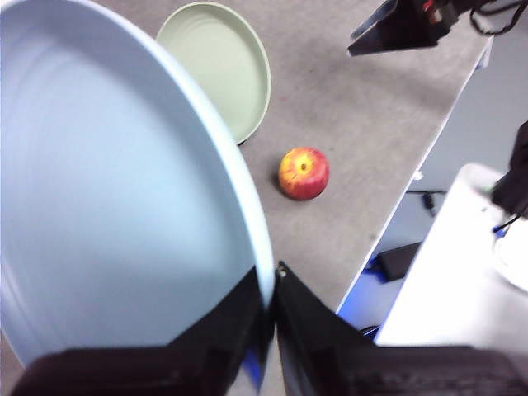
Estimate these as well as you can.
The apple at (305, 168) has a depth from the camera of 50.3 cm.
Side to side, the width of the apple at (305, 168) is about 6.9 cm.
